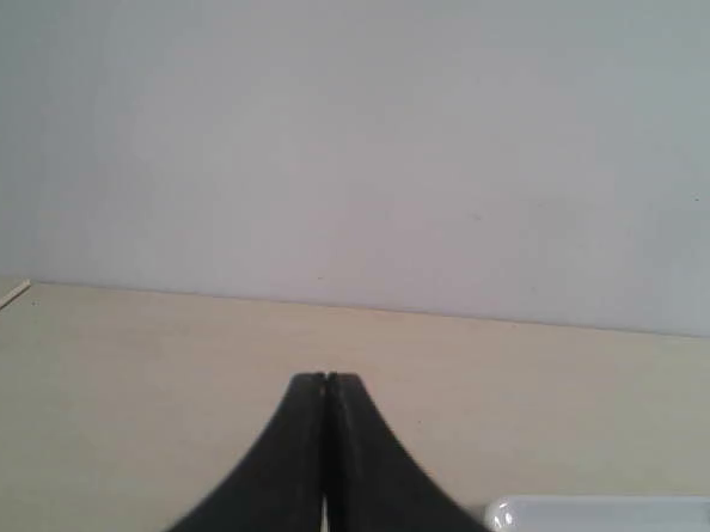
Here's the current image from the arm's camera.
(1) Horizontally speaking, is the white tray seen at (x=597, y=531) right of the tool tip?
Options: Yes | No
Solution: Yes
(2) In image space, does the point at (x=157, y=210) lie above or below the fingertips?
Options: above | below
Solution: above
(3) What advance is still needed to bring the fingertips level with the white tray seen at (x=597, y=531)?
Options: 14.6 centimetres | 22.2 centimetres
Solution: 22.2 centimetres
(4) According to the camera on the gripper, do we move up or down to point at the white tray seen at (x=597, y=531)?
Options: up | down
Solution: down
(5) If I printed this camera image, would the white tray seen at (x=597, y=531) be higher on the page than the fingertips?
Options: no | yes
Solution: no
